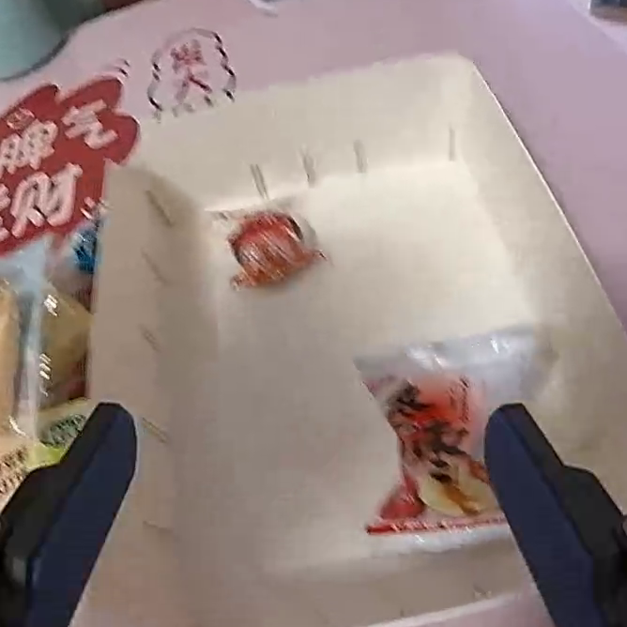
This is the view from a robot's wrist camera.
(1) Would a 80 millimeters slot accommodate the small red wrapped snack widthwise?
[a] Yes
[b] No
Solution: [a] Yes
(2) Which is further into the scene, the red-and-white snack bag or the small red wrapped snack?
[a] the small red wrapped snack
[b] the red-and-white snack bag
Solution: [a] the small red wrapped snack
(3) how far away is the white plastic bin from the camera in this shot
[a] 897 millimeters
[b] 556 millimeters
[c] 214 millimeters
[d] 345 millimeters
Solution: [d] 345 millimeters
